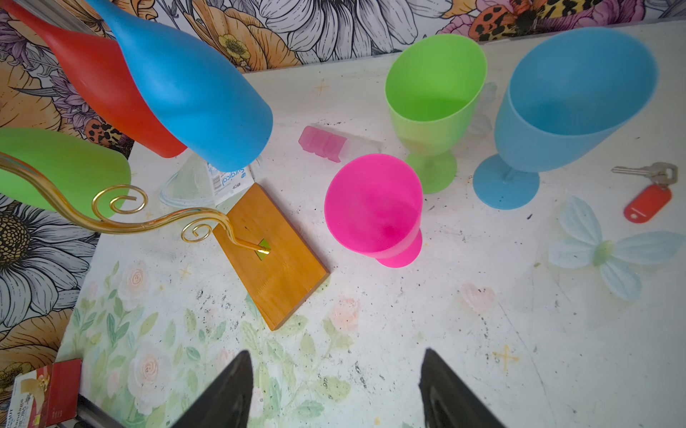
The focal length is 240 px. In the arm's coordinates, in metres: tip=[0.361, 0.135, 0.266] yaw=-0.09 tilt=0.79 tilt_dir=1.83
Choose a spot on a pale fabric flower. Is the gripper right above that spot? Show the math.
Pale fabric flower: at (604, 247)
Going straight down, the gripper lands at: (400, 314)
Error right in the picture ≈ 0.229 m
Error up in the picture ≈ 0.074 m
Picture right, in the arm's axes = (cos(yaw), sin(yaw)) = (cos(-0.09), sin(-0.09)) = (0.996, -0.090)
Picture up, in the arm's axes = (-sin(yaw), cos(yaw)) = (0.090, 0.996)
Move = error right * picture right + error up * picture up = 0.229 * (0.996, -0.090) + 0.074 * (0.090, 0.996) = (0.235, 0.053) m
Goal = tip + move = (0.361, 0.135) + (0.235, 0.053) = (0.596, 0.188) m
Distance to move = sqrt(0.235^2 + 0.053^2) = 0.241 m
Lined up (within 0.02 m)? 0.241 >= 0.02, so no
